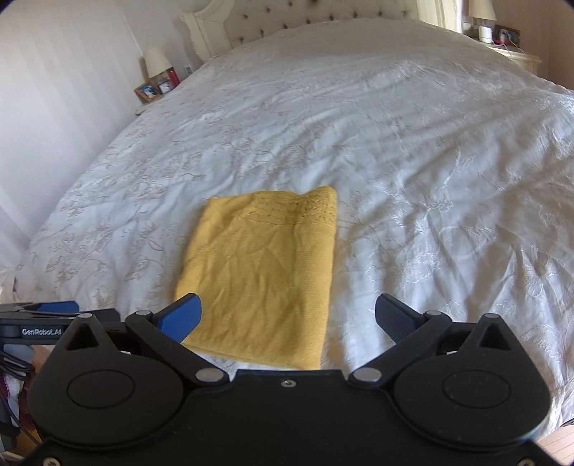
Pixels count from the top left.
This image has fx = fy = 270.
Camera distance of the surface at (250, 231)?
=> 352 mm
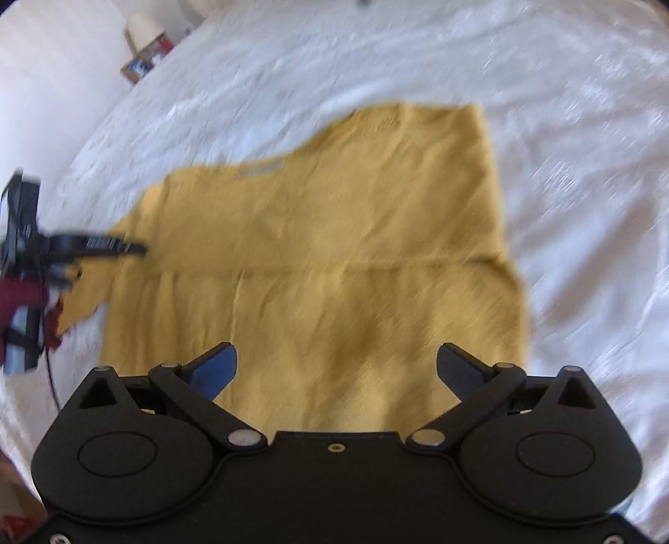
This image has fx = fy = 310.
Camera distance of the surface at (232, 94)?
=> 422 mm
